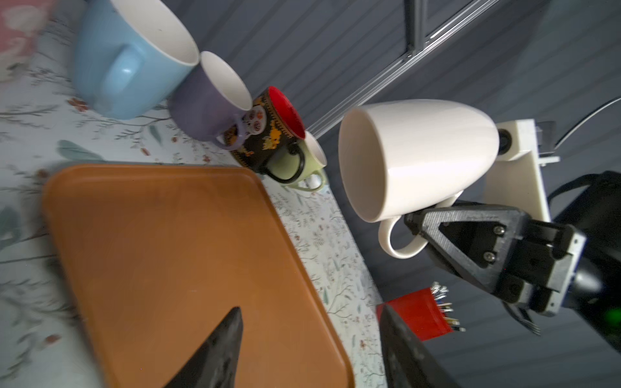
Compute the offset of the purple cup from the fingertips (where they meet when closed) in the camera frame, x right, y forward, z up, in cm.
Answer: [-12.7, 18.9, 16.5]
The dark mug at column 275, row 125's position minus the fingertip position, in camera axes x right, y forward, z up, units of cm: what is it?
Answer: [-5.7, 25.7, 15.4]
